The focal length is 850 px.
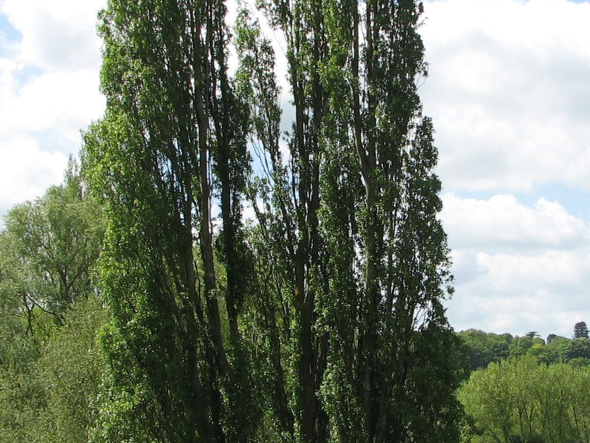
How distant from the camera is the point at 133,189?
1469 centimetres

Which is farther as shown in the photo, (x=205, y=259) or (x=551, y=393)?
(x=551, y=393)

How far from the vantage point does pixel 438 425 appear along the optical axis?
1494cm

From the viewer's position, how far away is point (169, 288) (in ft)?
49.0

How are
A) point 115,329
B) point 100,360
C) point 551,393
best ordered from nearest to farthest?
point 115,329 < point 100,360 < point 551,393

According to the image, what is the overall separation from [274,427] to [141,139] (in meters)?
5.93

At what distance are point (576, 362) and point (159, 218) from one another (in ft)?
226

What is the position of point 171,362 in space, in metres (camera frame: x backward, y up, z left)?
(-14.45, -2.39, 2.09)

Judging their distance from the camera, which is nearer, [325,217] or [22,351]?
[325,217]

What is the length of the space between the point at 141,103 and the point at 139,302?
11.8 feet

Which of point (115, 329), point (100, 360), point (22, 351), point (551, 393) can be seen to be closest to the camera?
point (115, 329)

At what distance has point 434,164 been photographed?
1565 centimetres

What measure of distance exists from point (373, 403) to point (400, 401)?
50cm

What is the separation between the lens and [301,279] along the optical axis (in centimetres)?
1639

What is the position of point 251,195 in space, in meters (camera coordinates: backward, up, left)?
(-16.51, 0.51, 0.84)

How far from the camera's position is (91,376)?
68.7 feet

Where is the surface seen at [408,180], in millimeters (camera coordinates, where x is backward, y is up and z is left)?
(-15556, 755, -2073)

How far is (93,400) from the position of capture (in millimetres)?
18361

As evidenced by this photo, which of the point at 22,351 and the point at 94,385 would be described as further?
the point at 22,351

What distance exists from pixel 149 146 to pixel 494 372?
4261cm

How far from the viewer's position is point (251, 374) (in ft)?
51.5

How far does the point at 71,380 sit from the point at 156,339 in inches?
294

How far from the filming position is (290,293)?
16392 mm
